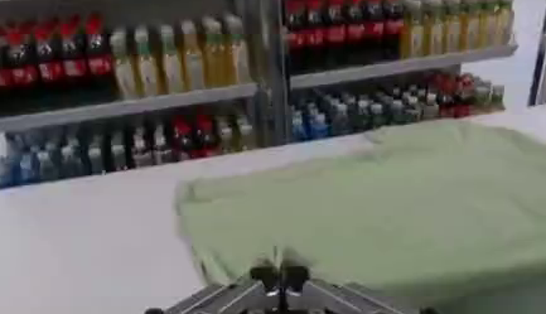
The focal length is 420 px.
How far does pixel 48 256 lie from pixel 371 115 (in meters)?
1.256

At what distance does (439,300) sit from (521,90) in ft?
8.038

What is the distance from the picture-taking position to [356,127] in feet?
4.988

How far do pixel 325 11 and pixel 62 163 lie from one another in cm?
97.8

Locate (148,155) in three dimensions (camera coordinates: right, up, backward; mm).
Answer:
(-408, 4, -1342)

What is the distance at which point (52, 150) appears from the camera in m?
1.277

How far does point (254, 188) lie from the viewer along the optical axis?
1.823 ft

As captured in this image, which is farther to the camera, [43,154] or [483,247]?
[43,154]

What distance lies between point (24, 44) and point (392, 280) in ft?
4.006

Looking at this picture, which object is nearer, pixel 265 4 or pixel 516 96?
pixel 265 4

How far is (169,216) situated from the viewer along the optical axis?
0.509 metres

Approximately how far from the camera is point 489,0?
1.496 m

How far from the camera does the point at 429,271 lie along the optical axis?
0.382 m

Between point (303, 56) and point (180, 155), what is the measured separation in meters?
0.524

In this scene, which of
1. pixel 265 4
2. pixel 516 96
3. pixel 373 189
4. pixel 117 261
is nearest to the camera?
pixel 117 261

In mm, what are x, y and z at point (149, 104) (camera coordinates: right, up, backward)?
(-385, 164, -1282)

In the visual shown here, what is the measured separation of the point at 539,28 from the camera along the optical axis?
7.452ft

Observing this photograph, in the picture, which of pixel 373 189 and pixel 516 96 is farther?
pixel 516 96

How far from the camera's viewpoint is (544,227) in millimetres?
433

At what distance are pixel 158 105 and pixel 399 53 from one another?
0.851 m

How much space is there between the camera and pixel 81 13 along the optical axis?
140.0 centimetres

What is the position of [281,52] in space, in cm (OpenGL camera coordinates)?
(2.4, 30.9, -124.6)

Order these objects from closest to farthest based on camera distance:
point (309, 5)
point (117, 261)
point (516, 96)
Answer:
point (117, 261) < point (309, 5) < point (516, 96)
